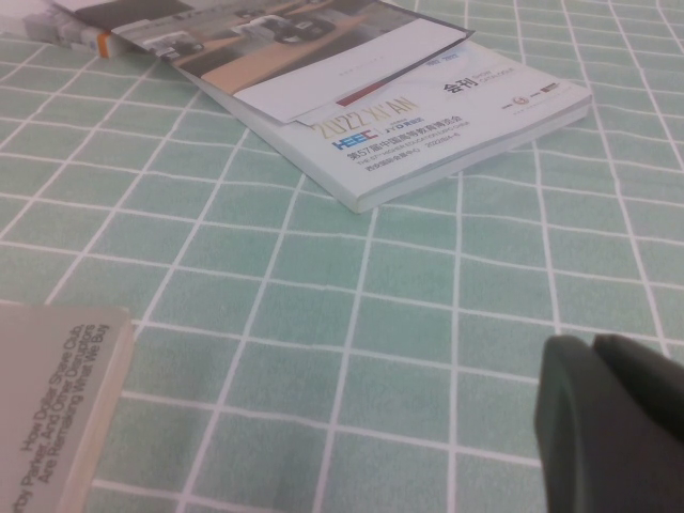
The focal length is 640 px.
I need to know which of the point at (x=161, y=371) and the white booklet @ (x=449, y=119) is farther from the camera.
The white booklet @ (x=449, y=119) is farther.

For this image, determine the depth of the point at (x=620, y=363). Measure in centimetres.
10.0 centimetres, roughly.

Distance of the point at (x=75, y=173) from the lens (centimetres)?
Around 39.2 centimetres.

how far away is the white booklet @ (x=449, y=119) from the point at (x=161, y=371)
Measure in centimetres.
Estimated: 25.6 centimetres.

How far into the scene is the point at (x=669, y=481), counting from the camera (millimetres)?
71 millimetres.

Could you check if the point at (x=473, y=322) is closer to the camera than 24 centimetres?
No.

